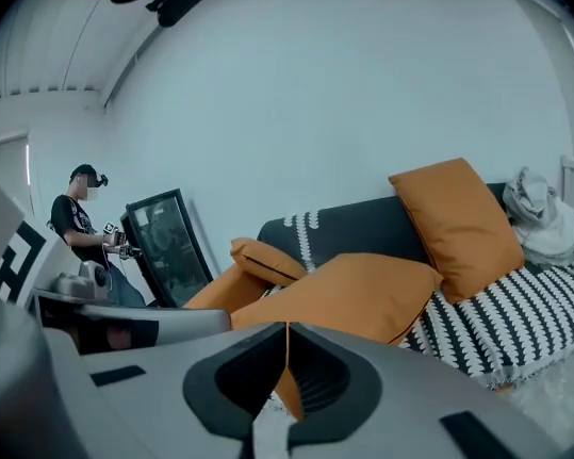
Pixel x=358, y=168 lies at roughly 692mm from the camera.
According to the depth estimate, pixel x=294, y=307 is 296mm from the camera.
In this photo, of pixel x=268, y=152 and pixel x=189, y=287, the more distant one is pixel x=189, y=287.
